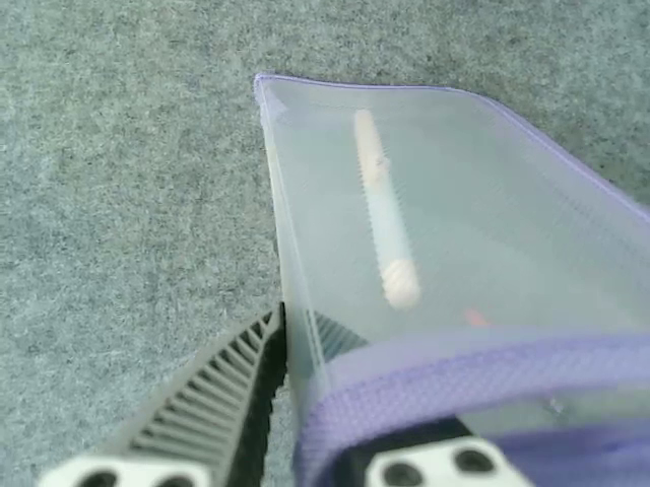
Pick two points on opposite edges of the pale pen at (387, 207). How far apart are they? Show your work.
Real size ≈ 1.6 cm
Edge pixels: (368, 213), (398, 205)
Size in the image = √((398 - 368)² + (213 - 205)²) = 31 px
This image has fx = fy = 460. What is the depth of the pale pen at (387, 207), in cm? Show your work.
Depth = focal length · real size / size in the image = 460 · 1.6 / 31 = 23.7 cm
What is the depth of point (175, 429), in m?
0.083
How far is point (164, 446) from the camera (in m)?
0.079
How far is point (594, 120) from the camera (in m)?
0.269
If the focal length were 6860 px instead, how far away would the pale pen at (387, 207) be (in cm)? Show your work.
Depth = focal length · real size / size in the image = 6860 · 1.6 / 31 = 354.1 cm
